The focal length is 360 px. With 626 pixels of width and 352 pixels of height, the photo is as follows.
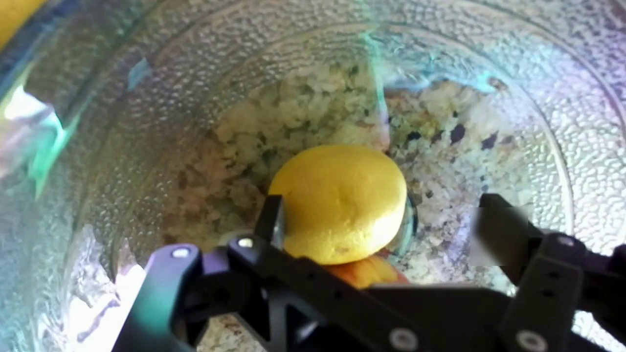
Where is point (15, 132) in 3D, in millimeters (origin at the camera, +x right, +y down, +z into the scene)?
(-80, -12, 95)

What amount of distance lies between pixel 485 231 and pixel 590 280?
45mm

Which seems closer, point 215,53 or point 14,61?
point 14,61

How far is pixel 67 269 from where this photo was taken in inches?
5.56

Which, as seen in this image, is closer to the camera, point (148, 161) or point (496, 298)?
point (496, 298)

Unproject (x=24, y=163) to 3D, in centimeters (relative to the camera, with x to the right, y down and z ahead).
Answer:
(-8.4, -0.4, 10.3)

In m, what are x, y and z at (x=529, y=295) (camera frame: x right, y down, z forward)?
(0.050, 0.028, 0.084)

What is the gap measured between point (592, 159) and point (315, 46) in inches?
5.59

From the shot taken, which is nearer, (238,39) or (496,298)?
(496,298)

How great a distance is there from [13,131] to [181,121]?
0.061m

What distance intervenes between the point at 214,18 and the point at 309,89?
82mm

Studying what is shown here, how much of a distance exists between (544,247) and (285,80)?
0.136 meters

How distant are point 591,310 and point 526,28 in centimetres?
10.1

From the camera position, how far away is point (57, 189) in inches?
4.74

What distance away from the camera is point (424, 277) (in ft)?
0.800

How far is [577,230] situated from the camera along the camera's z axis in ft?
0.619

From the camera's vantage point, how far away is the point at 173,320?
8.1 centimetres

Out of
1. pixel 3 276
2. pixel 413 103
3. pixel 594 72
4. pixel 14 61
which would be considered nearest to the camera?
pixel 14 61

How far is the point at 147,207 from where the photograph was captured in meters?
0.177

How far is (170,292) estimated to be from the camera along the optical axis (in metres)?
0.090

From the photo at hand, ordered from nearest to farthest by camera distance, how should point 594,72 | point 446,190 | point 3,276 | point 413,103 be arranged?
point 3,276, point 594,72, point 413,103, point 446,190

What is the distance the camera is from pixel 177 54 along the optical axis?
119 millimetres

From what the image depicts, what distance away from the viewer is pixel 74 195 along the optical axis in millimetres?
129
